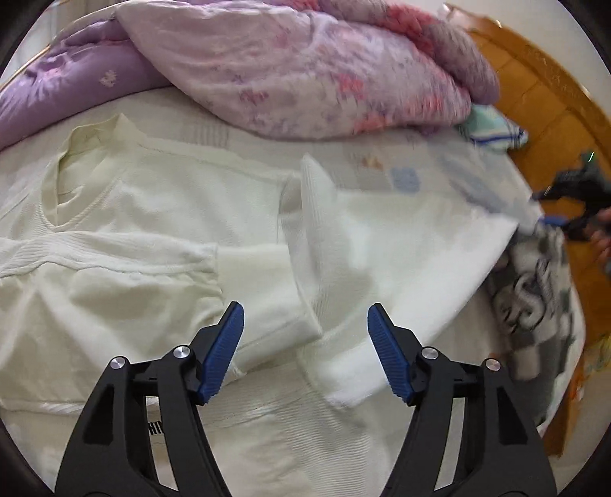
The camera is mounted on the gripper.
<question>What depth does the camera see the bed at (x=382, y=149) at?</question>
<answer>The bed at (x=382, y=149) appears at a camera distance of 30.7 centimetres.</answer>
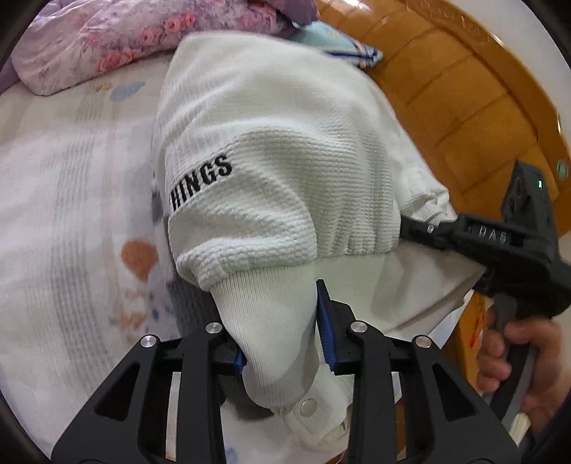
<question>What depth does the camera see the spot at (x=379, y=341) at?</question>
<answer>The spot at (x=379, y=341) appears at a camera distance of 6.4 centimetres.</answer>
